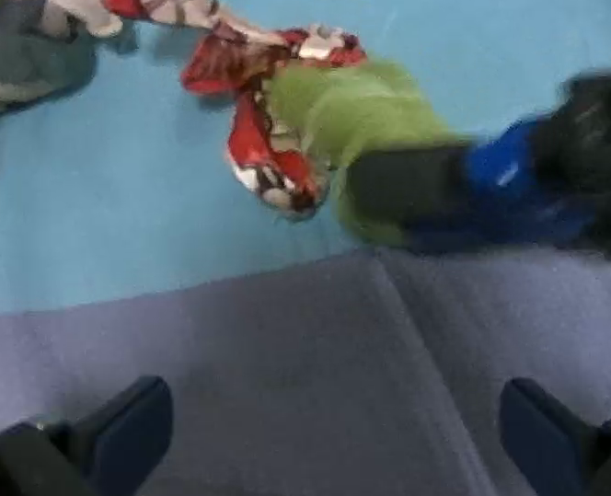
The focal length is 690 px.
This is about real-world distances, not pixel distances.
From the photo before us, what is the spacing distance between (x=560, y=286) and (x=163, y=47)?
192mm

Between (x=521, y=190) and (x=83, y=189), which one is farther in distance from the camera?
(x=83, y=189)

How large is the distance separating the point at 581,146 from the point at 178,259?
14.1 centimetres

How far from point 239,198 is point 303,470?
100 millimetres

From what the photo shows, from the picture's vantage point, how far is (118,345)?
200mm

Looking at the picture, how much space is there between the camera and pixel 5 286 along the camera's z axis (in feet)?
0.67

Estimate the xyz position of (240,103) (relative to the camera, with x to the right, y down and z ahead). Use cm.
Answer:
(-2.4, -5.3, 25.0)

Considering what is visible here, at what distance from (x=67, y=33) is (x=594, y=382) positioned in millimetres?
229

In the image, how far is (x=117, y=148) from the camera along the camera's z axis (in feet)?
0.81

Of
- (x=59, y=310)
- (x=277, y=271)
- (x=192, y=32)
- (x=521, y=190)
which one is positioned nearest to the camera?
(x=521, y=190)

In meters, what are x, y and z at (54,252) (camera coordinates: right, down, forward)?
(-0.083, 0.002, 0.216)

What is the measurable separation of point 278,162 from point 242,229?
0.087 feet

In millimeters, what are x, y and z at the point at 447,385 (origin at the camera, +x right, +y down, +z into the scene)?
(44, 43, 208)

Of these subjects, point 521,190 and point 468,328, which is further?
point 468,328

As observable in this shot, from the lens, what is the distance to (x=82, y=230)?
22.3 centimetres

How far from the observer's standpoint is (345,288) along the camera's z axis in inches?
8.87

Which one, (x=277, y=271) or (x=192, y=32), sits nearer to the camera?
(x=277, y=271)

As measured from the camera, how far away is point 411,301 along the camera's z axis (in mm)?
226

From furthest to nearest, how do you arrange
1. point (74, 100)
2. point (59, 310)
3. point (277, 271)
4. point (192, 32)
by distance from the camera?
point (192, 32)
point (74, 100)
point (277, 271)
point (59, 310)

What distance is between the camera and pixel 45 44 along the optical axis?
0.23m

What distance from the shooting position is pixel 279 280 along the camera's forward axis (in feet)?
0.73

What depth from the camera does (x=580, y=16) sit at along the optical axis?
363mm

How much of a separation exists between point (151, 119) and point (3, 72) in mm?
62
